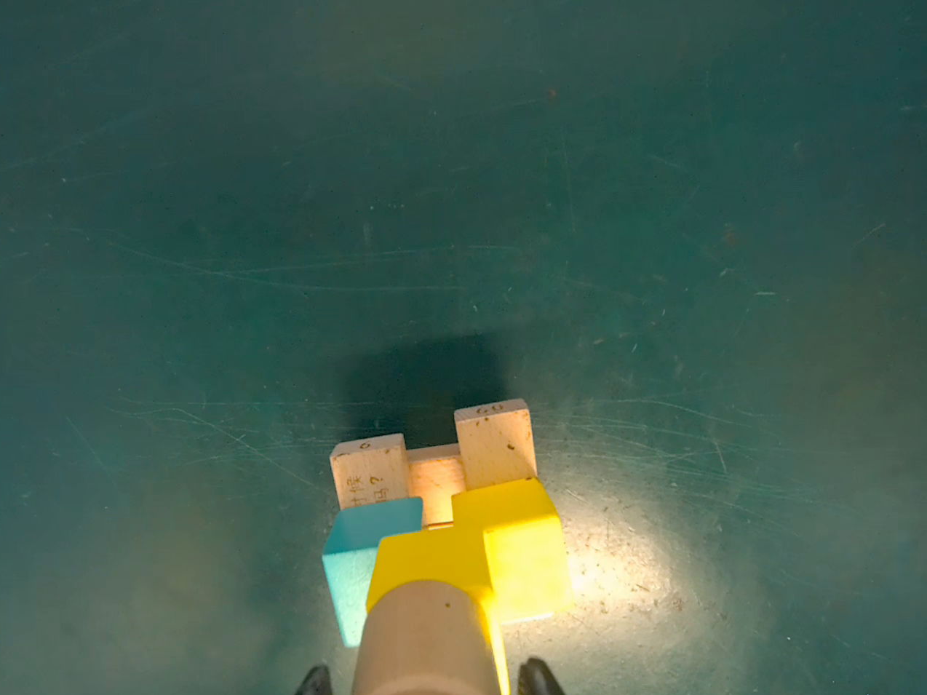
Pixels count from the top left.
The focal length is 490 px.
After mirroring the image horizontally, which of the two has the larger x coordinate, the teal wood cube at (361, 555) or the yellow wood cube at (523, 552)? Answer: the teal wood cube
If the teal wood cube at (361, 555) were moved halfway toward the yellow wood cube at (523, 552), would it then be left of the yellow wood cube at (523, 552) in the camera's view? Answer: yes
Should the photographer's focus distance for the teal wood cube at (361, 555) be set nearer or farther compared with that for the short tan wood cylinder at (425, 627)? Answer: farther
